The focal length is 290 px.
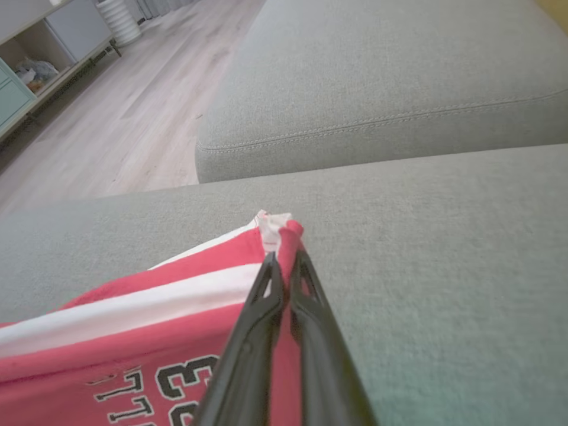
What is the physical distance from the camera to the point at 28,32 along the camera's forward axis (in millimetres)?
2051

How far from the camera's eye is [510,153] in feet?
0.776

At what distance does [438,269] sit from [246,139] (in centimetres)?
33.0

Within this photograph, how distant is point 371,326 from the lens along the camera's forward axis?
16.1 cm

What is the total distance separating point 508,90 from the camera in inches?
13.12

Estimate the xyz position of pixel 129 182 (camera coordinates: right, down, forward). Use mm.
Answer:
(-608, -119, 1153)

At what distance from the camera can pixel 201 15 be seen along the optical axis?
2.650 m

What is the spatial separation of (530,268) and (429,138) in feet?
0.780

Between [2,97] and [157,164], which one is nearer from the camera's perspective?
[157,164]

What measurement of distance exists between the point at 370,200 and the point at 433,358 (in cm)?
12.5

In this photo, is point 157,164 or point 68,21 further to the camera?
point 68,21

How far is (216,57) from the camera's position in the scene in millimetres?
1767

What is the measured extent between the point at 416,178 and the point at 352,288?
0.381ft

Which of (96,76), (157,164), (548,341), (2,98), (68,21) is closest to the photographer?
(548,341)

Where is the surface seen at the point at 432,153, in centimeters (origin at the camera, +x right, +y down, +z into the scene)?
(18.3, -7.3, 36.6)

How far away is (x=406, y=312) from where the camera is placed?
0.530ft

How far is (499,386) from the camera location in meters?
0.127

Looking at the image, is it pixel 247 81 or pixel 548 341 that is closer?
pixel 548 341

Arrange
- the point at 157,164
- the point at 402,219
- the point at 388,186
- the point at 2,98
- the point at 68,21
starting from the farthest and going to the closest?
the point at 68,21 → the point at 2,98 → the point at 157,164 → the point at 388,186 → the point at 402,219

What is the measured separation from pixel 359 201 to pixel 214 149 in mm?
289

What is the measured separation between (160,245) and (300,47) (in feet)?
1.349

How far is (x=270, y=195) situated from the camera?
0.279 meters

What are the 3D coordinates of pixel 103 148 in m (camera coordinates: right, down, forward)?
(-0.887, -0.317, 1.447)
